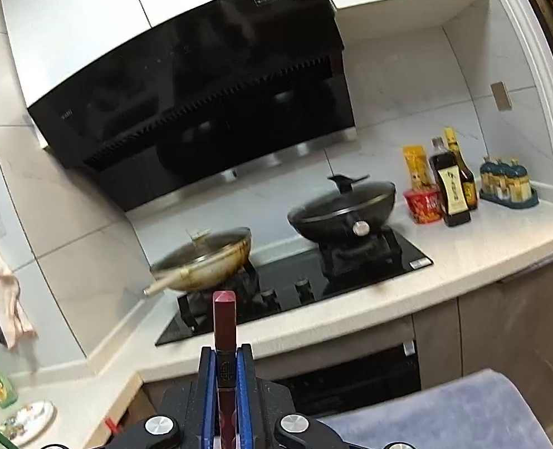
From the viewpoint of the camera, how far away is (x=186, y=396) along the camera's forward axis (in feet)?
0.28

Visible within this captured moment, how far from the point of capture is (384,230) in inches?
36.87

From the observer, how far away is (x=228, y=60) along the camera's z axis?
0.83 m

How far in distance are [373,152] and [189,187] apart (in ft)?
2.22

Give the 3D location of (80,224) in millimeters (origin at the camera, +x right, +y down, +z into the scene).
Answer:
(-606, -15, 955)

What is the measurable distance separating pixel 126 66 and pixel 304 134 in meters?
0.60

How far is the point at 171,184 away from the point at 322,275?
1.997 feet

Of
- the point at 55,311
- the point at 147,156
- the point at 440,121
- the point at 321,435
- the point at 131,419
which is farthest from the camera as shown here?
the point at 440,121

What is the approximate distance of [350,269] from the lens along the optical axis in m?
0.92

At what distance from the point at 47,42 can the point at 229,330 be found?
1.11 metres

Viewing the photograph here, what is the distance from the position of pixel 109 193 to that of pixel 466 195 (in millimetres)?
1232

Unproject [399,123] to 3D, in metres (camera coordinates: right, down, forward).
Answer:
(0.459, -0.380, 1.192)

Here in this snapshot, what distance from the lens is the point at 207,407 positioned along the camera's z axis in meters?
0.08

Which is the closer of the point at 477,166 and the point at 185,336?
the point at 185,336

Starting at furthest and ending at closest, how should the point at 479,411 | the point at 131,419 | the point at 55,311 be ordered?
the point at 55,311
the point at 131,419
the point at 479,411

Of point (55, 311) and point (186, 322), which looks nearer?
point (55, 311)

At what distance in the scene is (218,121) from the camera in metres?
1.05

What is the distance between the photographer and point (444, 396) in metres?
0.45

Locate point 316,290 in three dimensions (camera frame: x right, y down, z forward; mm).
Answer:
(104, 169, 879)

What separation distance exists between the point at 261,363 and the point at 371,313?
0.27 meters

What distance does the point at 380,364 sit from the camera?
73.9cm

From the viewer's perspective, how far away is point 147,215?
1.29 meters
